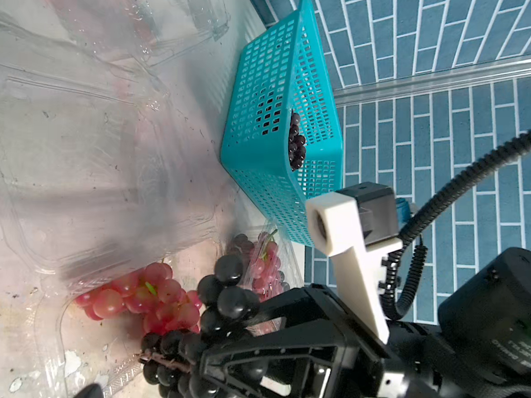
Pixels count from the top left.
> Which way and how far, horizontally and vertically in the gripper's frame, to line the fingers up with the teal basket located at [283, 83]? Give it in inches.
In the tool frame, pointing the fingers straight at the teal basket located at [283, 83] calls for a shift of 1.3 inches right and 2.0 inches up.
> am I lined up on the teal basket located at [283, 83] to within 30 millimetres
No
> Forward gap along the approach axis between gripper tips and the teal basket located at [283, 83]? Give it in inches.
Counting only the direction the gripper points, the teal basket located at [283, 83] is ahead of the jaw tips by 12.7 inches.
